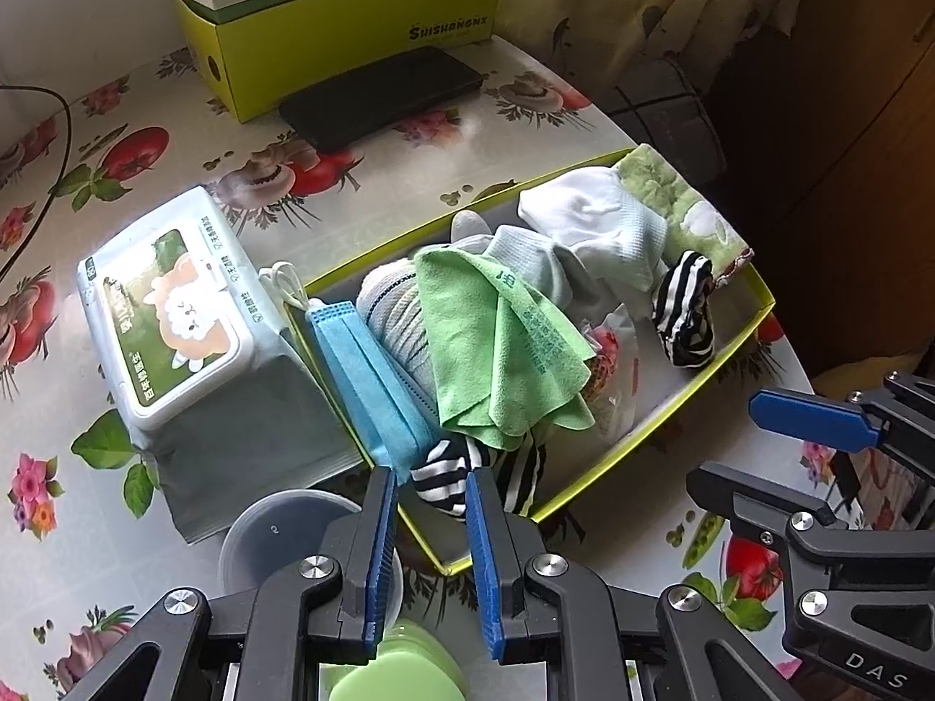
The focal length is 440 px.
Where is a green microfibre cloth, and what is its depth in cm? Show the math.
Position in the image: (508, 355)
Edges: (495, 261), (525, 435)
Size in pixels = sqrt((525 - 495)^2 + (435 - 261)^2) = 177 px
Real size ≈ 7.4 cm
Depth = focal length * real size / size in pixels = 440 * 7.4 / 177 = 18.4 cm
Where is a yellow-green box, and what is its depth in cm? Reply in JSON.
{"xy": [255, 58], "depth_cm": 25.3}
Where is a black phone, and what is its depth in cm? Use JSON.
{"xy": [340, 110], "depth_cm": 29.6}
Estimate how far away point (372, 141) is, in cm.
29.7
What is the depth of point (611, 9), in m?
0.338
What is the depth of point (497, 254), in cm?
21.2
